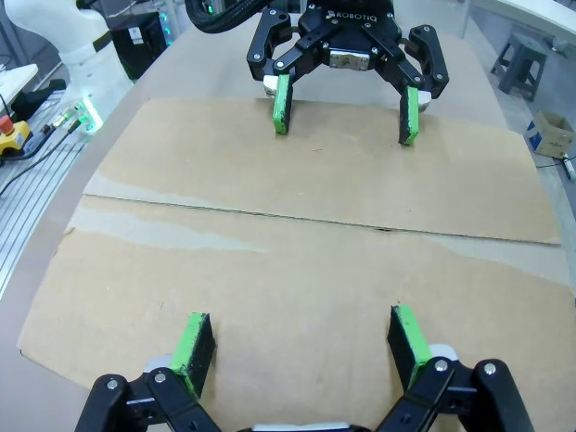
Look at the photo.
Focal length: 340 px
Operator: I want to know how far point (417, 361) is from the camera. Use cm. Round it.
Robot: about 10 centimeters
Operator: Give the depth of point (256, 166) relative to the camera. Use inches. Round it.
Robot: about 9 inches
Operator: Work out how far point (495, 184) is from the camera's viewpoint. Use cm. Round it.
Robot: about 20 centimeters
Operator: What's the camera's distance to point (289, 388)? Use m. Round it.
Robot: about 0.14 meters
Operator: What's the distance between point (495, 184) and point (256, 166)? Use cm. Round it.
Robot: about 17 centimeters
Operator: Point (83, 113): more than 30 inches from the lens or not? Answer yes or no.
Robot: no
